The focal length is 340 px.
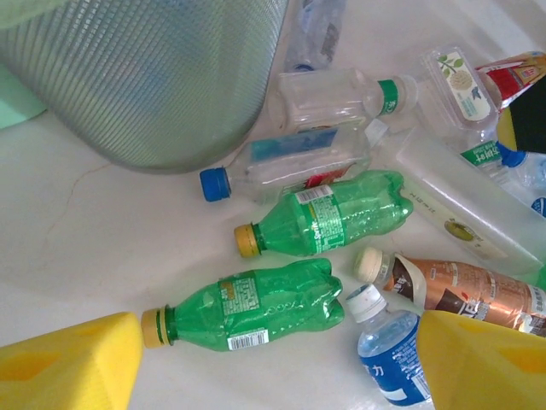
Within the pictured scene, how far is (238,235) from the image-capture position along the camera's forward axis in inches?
11.71

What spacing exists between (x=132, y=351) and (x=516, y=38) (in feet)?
1.914

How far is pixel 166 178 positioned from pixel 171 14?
18.5 cm

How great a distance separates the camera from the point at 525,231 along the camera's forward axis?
31.3cm

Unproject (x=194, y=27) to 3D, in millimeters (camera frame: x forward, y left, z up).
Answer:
(190, 45, 101)

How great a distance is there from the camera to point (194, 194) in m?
0.336

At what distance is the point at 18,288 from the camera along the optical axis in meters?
0.292

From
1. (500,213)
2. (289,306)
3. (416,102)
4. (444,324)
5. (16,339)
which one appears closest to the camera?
(444,324)

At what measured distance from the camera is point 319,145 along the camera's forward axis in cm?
31.3

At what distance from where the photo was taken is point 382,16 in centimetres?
43.7

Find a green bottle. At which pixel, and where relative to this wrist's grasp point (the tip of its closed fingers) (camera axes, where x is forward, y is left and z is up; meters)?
[256, 307], offset (0.160, 0.014, -0.043)

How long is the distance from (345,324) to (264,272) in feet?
0.340

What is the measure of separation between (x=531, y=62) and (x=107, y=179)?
1.537 ft

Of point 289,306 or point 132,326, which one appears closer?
point 132,326

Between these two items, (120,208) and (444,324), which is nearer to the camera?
(444,324)

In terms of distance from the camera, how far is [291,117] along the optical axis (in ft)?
1.035

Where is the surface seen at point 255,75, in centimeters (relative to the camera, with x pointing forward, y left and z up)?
(27.1, 1.5, 10.4)

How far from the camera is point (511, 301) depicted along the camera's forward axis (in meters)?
0.281
